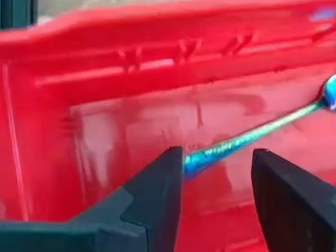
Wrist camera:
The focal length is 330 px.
For the fingers to line up with the teal-blue fork at column 299, row 109, the hand should shift seven centimetres right.
The along-axis distance from the fingertips to the teal-blue fork at column 299, row 109 works out to ten centimetres.
